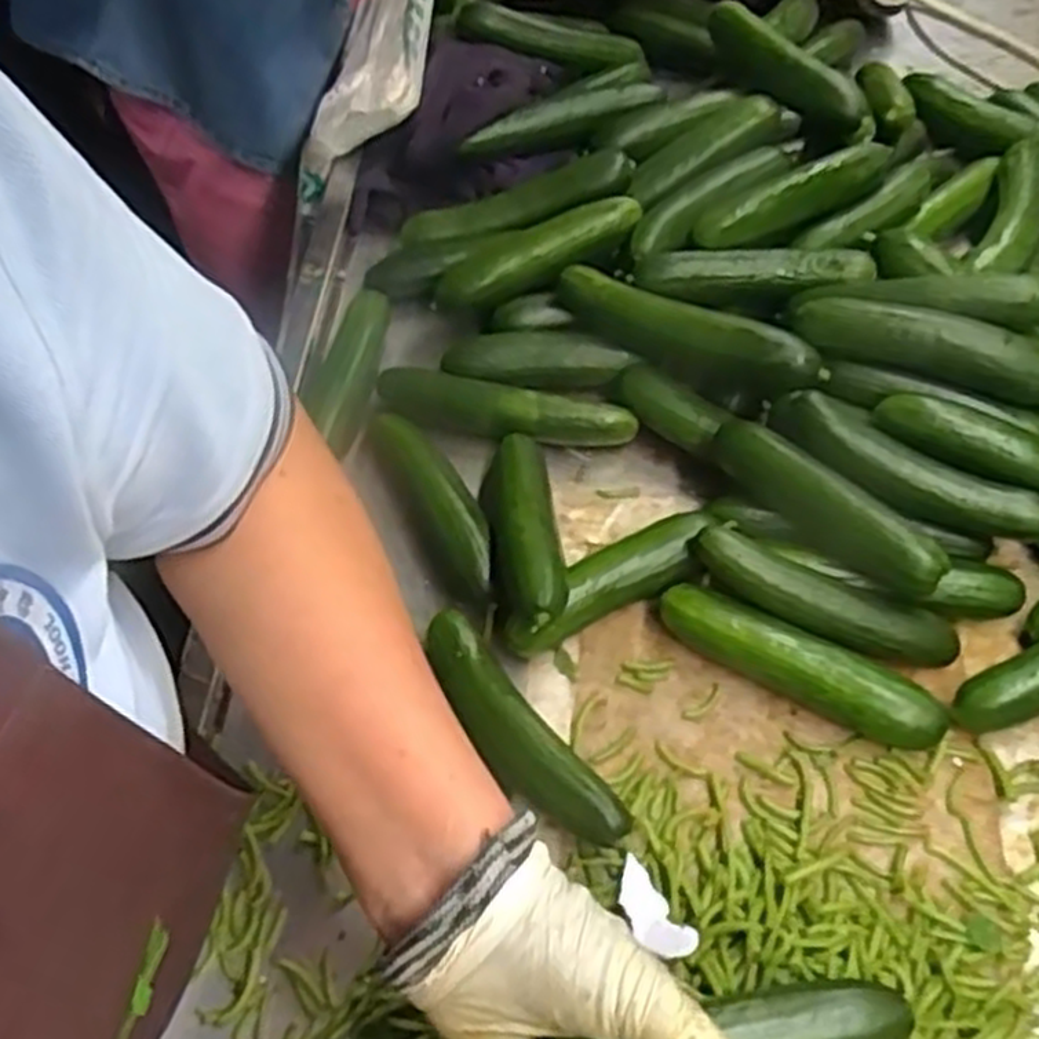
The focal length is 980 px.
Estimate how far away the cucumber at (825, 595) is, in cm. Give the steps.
Edge pixels: (694, 548), (957, 657)
True size ≈ 13.9 cm
Size in pixels = √((957 - 694)² + (657 - 548)²) = 285 px
Depth = focal length × true size / size in pixels = 980 × 13.9 / 285 = 47.8 cm
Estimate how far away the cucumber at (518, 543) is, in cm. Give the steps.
Edge pixels: (505, 437), (540, 627)
True size ≈ 9.9 cm
Size in pixels = √((540 - 505)² + (627 - 437)²) = 193 px
Depth = focal length × true size / size in pixels = 980 × 9.9 / 193 = 50.3 cm
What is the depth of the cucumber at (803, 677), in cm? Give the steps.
Edge pixels: (661, 596), (943, 736)
True size ≈ 15.2 cm
Size in pixels = √((943 - 661)² + (736 - 596)²) = 315 px
Depth = focal length × true size / size in pixels = 980 × 15.2 / 315 = 47.3 cm
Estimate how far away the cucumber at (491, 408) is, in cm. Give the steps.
Edge pixels: (377, 386), (636, 436)
True size ≈ 15.1 cm
Size in pixels = √((636 - 377)² + (436 - 386)²) = 264 px
Depth = focal length × true size / size in pixels = 980 × 15.1 / 264 = 56.1 cm
